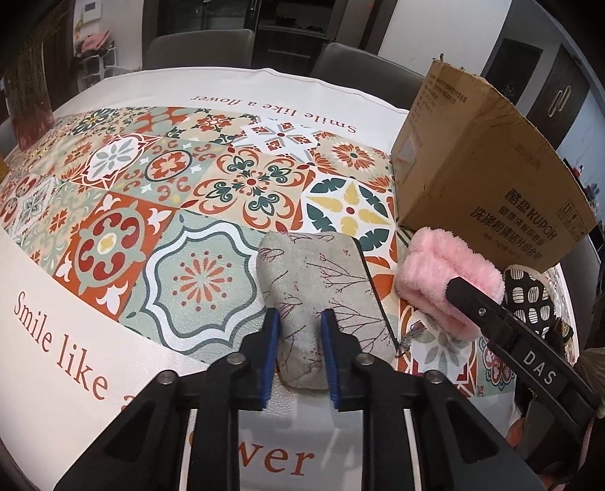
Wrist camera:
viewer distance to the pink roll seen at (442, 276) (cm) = 13.3
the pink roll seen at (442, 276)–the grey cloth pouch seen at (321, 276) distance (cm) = 8.2
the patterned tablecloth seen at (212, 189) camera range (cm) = 18.4
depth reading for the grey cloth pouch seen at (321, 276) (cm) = 14.1
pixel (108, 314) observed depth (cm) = 11.2
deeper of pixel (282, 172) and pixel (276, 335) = pixel (282, 172)
